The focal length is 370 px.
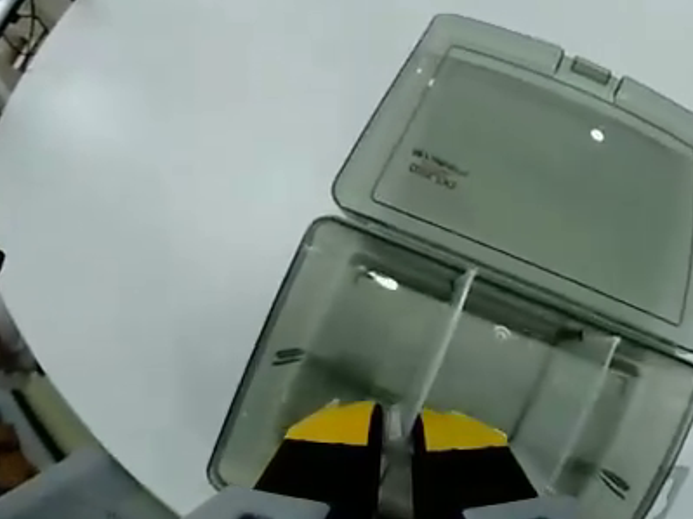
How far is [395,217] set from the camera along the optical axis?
130 mm

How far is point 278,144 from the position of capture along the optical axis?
0.617 feet

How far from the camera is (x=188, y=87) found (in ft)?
0.71

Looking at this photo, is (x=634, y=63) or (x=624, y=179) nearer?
(x=624, y=179)

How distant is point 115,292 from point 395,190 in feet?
0.61

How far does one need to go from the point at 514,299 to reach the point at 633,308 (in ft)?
0.15

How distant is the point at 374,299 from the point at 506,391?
70 mm

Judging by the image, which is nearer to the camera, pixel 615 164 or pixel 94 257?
pixel 615 164

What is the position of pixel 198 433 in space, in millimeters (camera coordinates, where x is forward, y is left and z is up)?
(170, 81, -92)

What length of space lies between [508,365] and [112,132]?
304 mm

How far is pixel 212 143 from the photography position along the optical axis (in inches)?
7.89

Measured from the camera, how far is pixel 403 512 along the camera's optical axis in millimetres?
132

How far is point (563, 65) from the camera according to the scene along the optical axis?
0.426 feet

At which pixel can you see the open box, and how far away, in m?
(296, 320), 0.136 m

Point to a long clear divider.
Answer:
[433,346]

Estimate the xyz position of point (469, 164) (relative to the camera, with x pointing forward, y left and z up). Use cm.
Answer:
(13.4, -4.7, 3.7)

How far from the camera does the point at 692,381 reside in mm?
82

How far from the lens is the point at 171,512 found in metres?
0.17

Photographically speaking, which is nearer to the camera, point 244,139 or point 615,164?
point 615,164
